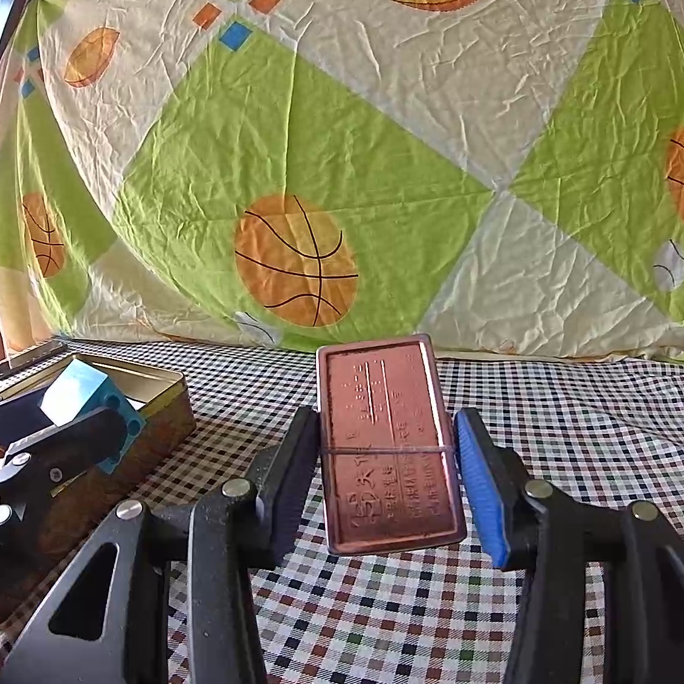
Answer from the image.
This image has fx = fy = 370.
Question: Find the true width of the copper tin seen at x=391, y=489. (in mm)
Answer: Edge to edge, the copper tin seen at x=391, y=489 spans 41 mm.

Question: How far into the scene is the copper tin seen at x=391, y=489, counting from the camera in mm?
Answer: The copper tin seen at x=391, y=489 has a depth from the camera of 103 mm.

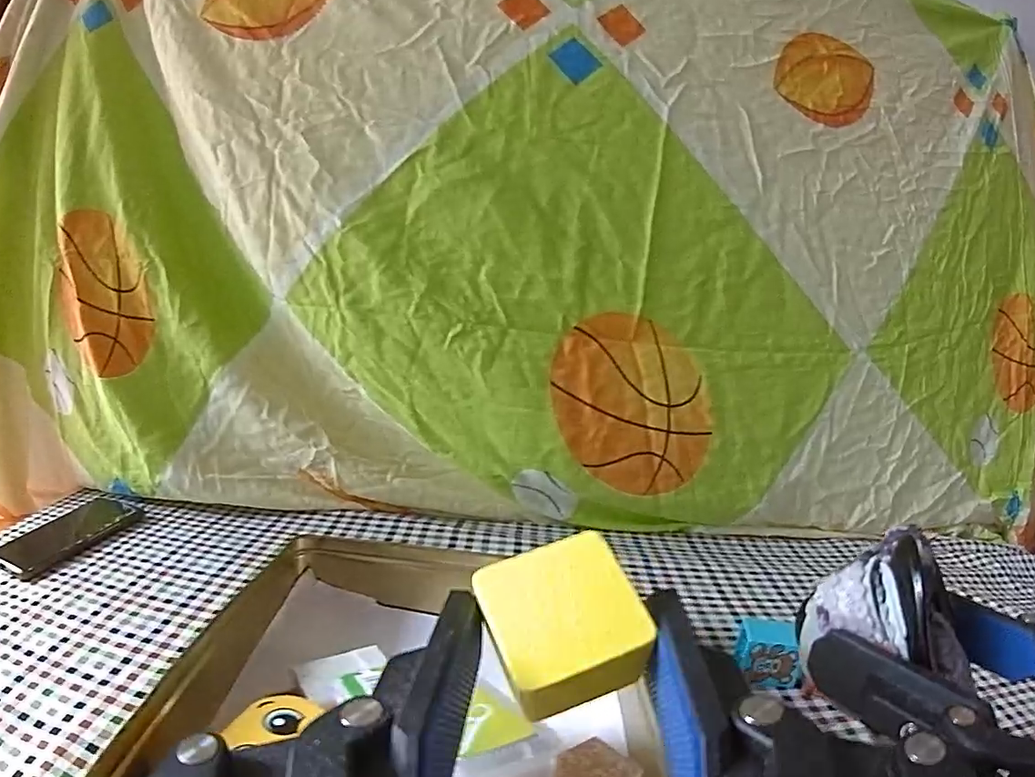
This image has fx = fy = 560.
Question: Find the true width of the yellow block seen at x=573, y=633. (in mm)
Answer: Edge to edge, the yellow block seen at x=573, y=633 spans 29 mm.

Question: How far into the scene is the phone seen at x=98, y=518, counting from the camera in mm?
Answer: The phone seen at x=98, y=518 has a depth from the camera of 366 mm.

